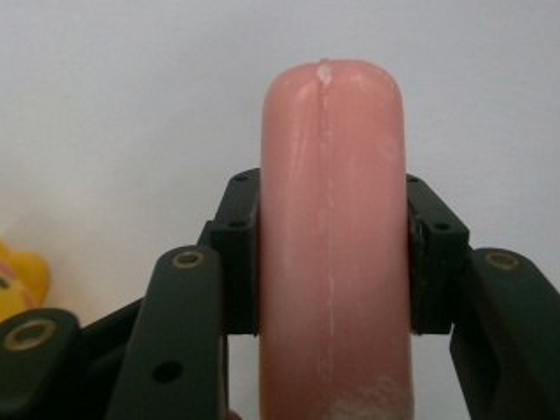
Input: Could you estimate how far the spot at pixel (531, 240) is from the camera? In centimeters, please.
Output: The spot at pixel (531, 240) appears at a camera distance of 17.4 cm.
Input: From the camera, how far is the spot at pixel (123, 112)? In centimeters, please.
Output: Relative to the camera, the spot at pixel (123, 112) sits at a depth of 20.4 cm.
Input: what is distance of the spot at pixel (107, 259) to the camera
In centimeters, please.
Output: In camera coordinates, the spot at pixel (107, 259) has a depth of 18.5 cm.
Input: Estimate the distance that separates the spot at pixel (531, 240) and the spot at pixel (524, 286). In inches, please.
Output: A straight line from the spot at pixel (531, 240) to the spot at pixel (524, 286) would be 5.3 in long.
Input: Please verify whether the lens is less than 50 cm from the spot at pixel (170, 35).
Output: Yes.
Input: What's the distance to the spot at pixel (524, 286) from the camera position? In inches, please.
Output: Along the camera's viewing axis, the spot at pixel (524, 286) is 2.5 in out.
